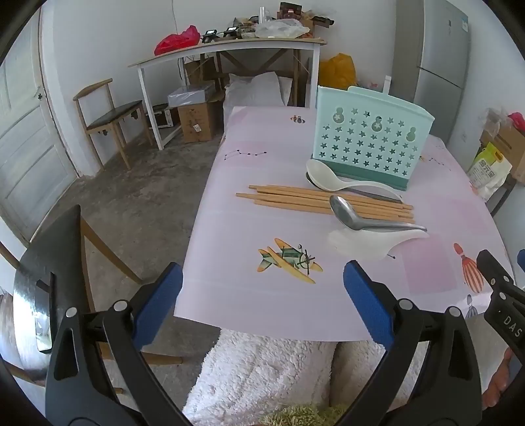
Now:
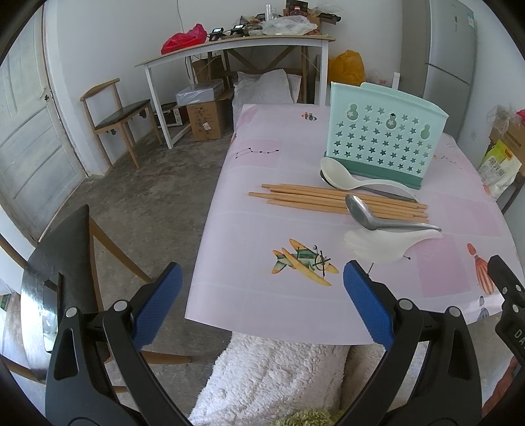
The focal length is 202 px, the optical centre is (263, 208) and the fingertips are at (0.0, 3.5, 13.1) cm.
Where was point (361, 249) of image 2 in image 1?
[346, 249]
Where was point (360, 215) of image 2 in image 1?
[345, 215]
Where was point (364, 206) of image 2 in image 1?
[348, 207]
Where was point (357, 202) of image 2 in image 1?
[341, 202]
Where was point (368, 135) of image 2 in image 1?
[354, 138]
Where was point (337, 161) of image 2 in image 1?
[323, 163]
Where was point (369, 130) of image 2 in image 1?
[355, 132]
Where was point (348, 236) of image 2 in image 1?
[332, 235]
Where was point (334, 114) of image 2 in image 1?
[321, 117]
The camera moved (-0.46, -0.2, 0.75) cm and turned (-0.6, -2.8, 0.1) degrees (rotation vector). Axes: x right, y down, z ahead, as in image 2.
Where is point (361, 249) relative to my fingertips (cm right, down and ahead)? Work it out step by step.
In image 1: (346, 249)
Lens distortion: too large to triangulate
Estimated depth ≈ 20.7 cm
Right of the camera ≈ 11.1 cm
Down from the camera ≈ 4.7 cm
From the fingertips = (right, down, depth) - fingertips = (11.1, 4.7, 20.7) - (0.0, 3.5, 13.1) = (11.1, 1.2, 7.6) cm
Between the fingers? no
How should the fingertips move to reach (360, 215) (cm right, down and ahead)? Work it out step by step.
In image 1: (345, 215)
Lens distortion: small
Without the rotation = (345, 215) rotated by (0.6, 2.8, -0.1) degrees = (357, 213)
Parallax in x = 357 - 360 = -3 px, too small to triangulate
Estimated depth ≈ 21.0 cm
Right of the camera ≈ 11.0 cm
Down from the camera ≈ 0.8 cm
From the fingertips = (right, down, depth) - fingertips = (11.0, 0.8, 21.0) - (0.0, 3.5, 13.1) = (11.0, -2.7, 7.9) cm
Between the fingers? no
